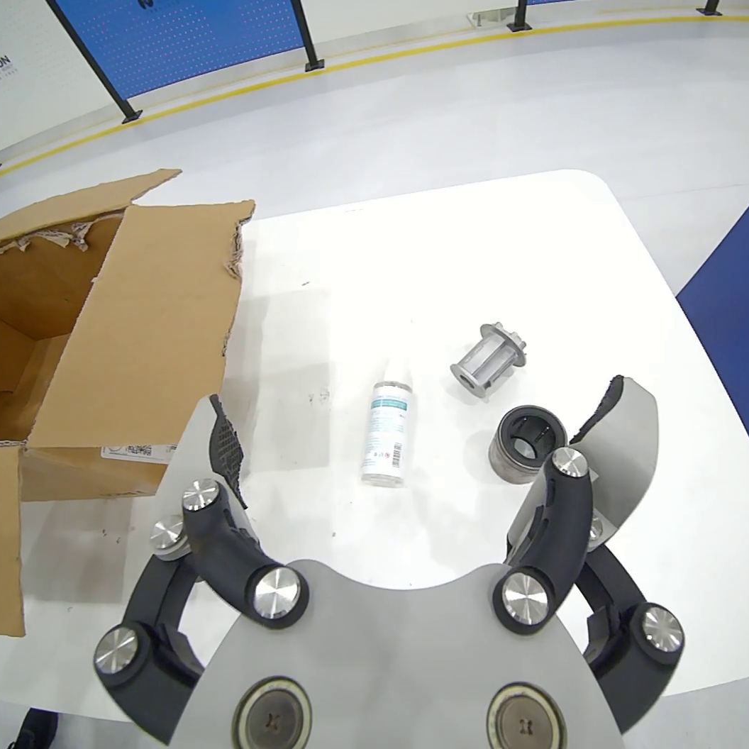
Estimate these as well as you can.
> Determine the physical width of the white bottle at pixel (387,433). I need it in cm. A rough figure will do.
4 cm
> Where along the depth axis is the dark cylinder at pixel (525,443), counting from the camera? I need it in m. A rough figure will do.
0.28 m
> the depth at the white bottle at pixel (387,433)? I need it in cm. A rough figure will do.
31 cm
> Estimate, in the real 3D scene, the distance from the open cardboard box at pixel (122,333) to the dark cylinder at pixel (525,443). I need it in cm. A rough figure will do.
32 cm
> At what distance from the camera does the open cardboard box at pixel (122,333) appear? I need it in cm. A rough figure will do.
24 cm
